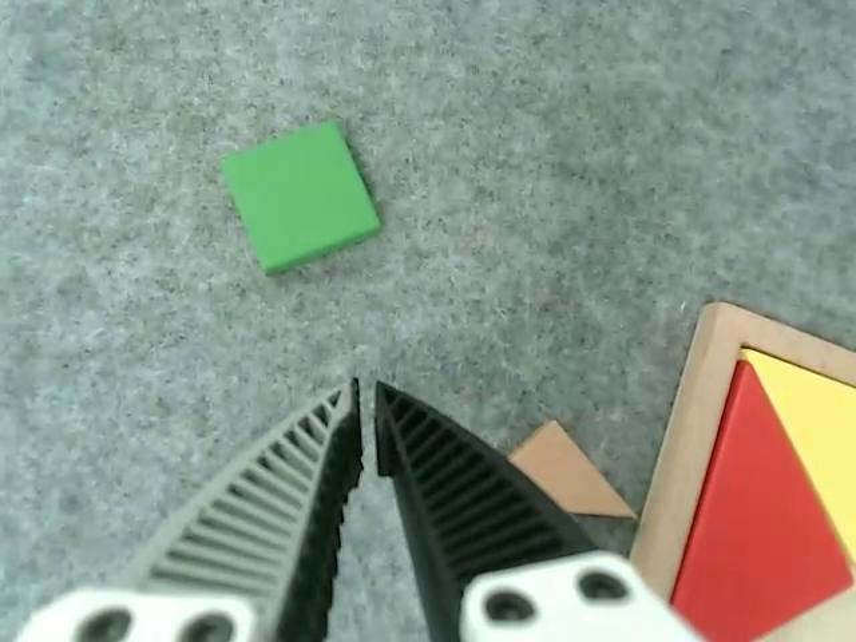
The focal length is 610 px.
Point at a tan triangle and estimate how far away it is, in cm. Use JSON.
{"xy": [569, 471], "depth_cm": 16.6}
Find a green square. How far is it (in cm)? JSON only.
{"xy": [297, 197], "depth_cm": 17.2}
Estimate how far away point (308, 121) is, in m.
0.184
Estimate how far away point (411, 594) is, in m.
0.164
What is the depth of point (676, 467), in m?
0.165
